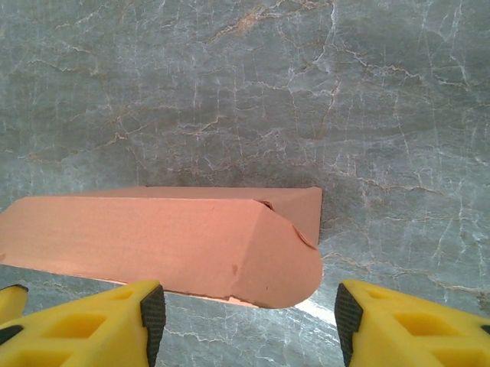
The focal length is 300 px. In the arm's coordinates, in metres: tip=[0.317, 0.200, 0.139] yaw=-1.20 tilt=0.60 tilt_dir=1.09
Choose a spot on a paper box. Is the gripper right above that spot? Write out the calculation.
Paper box: pixel (242, 244)
Where the gripper would land: (273, 272)
Gap right in the image ≈ -0.008 m
Gap up in the image ≈ 0.012 m
Image right, in the arm's axes = (cos(yaw), sin(yaw)) = (cos(-1.20), sin(-1.20)) = (0.362, -0.932)
Image up, in the arm's axes = (-sin(yaw), cos(yaw)) = (0.932, 0.362)
Move = gap right × image right + gap up × image up = -0.008 × (0.362, -0.932) + 0.012 × (0.932, 0.362) = (0.008, 0.012) m
New position = tip + move = (0.317, 0.200) + (0.008, 0.012) = (0.325, 0.212) m
Distance to move = √(0.008² + 0.012²) = 0.014 m
Lined up (within 0.02 m)? 0.014 < 0.02, so yes
